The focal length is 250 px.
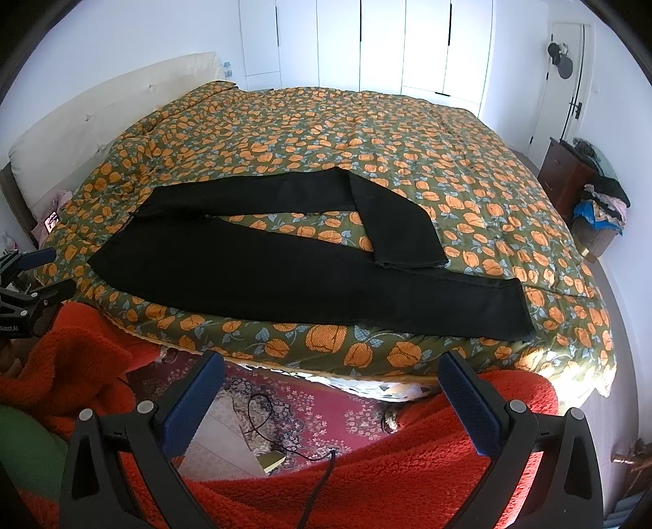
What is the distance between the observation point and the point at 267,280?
38.0 cm

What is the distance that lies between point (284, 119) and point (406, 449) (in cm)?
124.1

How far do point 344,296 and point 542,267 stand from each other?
1.431ft

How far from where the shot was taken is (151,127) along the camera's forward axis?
816 millimetres

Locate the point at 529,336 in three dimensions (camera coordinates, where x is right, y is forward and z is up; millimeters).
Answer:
(288, 272, -83)

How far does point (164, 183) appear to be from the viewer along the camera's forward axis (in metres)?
0.662

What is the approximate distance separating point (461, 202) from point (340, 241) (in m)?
0.333

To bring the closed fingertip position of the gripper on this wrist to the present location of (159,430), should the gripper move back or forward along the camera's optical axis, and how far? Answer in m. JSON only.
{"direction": "back", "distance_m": 0.074}

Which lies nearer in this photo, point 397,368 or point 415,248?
point 397,368

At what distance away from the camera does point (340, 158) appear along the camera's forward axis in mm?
660

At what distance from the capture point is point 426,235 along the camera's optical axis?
0.429 meters

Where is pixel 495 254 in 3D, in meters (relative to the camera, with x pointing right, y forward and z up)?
(0.327, 0.417, 0.051)

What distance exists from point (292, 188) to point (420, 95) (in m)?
2.141

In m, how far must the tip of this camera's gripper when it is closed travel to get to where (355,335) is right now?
0.177

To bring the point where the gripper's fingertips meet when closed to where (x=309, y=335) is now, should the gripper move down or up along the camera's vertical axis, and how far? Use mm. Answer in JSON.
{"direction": "down", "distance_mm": 32}

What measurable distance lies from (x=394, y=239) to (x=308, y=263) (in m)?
0.155

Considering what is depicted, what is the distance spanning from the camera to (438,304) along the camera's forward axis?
330 millimetres

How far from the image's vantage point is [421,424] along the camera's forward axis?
0.203 meters

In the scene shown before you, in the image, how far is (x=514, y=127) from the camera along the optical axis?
1.882m

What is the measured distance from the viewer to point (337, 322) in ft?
1.020

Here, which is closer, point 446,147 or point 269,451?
point 269,451

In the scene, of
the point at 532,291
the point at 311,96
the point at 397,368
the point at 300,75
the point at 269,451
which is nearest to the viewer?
the point at 397,368

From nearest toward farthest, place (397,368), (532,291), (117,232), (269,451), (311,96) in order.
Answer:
(397,368)
(532,291)
(117,232)
(269,451)
(311,96)

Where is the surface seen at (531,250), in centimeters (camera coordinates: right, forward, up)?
(44.0, 41.6, 6.3)

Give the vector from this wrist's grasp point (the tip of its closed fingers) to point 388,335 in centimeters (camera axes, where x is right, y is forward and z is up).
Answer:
(7.1, 17.0, -3.3)

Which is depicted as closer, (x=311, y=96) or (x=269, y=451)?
(x=269, y=451)

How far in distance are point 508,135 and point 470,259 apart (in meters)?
2.905
